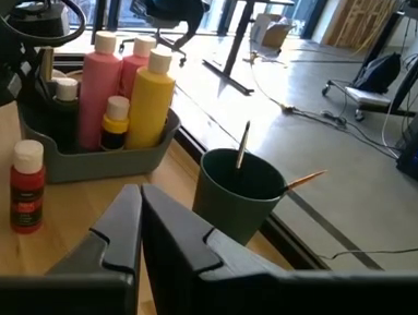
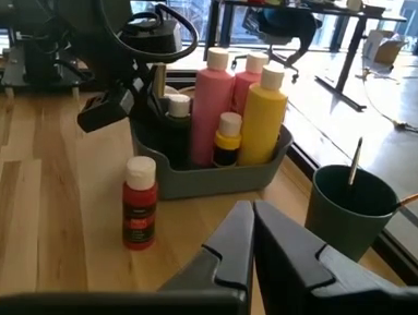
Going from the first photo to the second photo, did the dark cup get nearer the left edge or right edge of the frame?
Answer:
right edge
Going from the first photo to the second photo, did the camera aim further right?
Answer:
no
